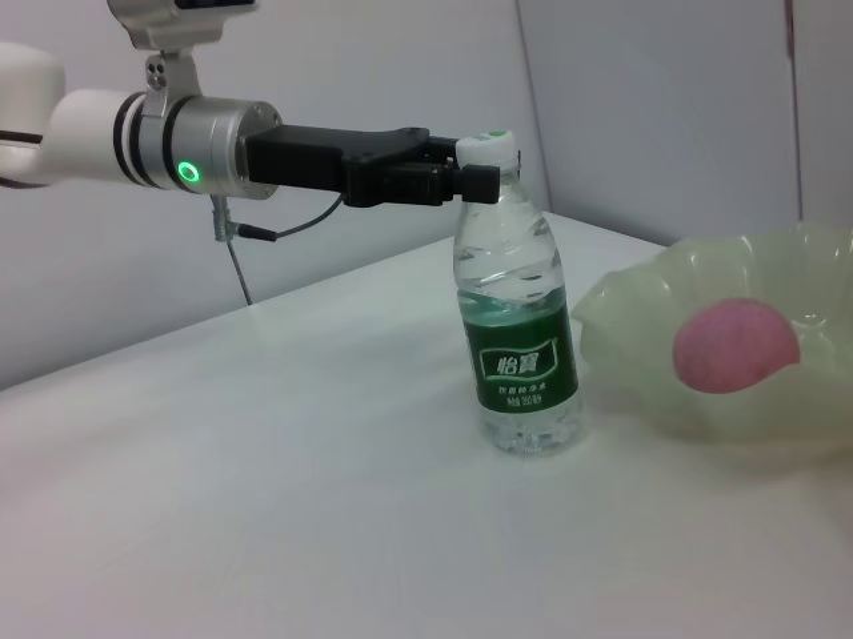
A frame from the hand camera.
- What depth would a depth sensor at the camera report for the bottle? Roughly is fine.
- 17 in.
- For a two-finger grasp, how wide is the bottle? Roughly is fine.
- 2 in.
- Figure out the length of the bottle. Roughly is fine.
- 7 in.
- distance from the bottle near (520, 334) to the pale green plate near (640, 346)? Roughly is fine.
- 5 in.
